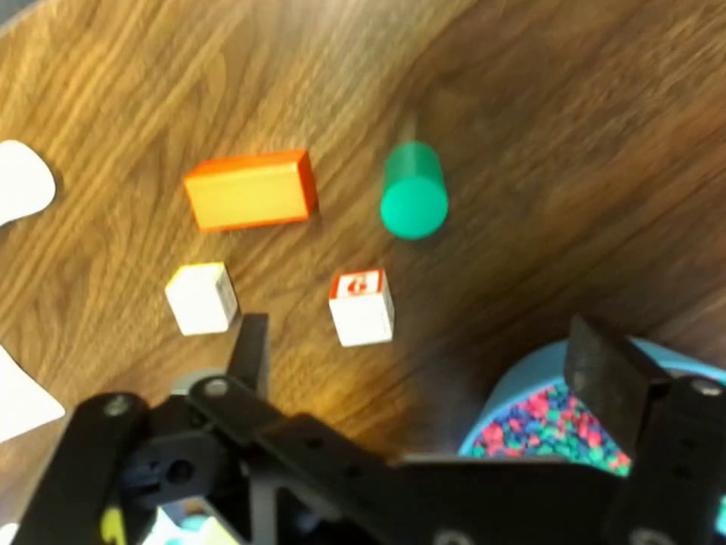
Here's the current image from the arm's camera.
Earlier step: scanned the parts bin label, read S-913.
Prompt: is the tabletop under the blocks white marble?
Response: no, brown wood grain

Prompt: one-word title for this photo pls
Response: Blocks

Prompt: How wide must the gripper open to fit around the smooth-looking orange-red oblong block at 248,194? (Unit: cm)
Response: Approximately 3.9 centimetres

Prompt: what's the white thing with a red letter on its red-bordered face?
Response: It's a small letter block.

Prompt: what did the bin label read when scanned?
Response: S-913

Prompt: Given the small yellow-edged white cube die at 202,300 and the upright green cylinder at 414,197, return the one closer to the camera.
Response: The upright green cylinder

